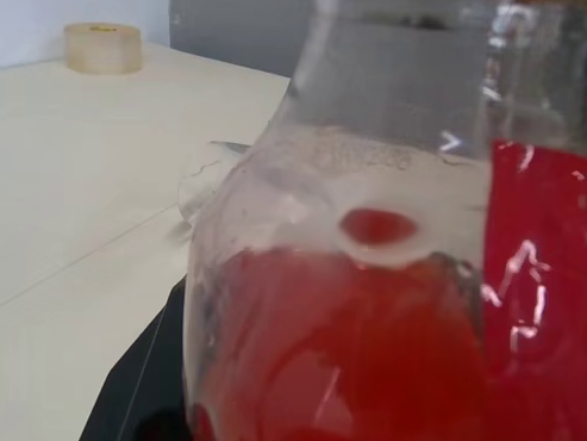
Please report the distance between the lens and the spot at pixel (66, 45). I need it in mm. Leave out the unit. 588
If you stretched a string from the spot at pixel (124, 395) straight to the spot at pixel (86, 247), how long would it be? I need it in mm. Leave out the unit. 227
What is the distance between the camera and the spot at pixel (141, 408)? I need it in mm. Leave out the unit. 62
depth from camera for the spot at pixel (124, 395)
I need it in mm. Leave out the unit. 64
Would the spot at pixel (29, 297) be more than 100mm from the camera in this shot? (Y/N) Y
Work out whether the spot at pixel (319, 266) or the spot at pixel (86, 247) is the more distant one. spot at pixel (86, 247)
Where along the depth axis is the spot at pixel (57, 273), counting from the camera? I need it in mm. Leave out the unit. 248
